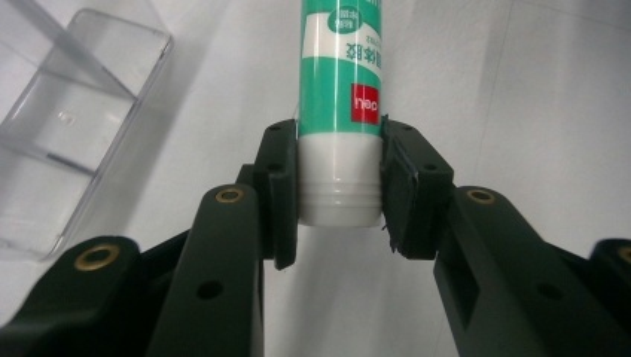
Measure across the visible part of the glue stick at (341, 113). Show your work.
Actual size: about 2.2 cm
Edge pixels: (298, 113), (380, 113)
Size in the image = 380 - 298 = 82 px
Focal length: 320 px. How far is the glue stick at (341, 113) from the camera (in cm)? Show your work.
Depth = focal length * actual size / size in the image = 320 * 2.2 / 82 = 8.6 cm
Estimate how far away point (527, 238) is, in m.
0.06
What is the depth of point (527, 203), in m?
0.15
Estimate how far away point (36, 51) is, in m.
0.17
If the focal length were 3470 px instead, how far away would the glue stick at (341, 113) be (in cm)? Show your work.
Depth = focal length * actual size / size in the image = 3470 * 2.2 / 82 = 93.1 cm
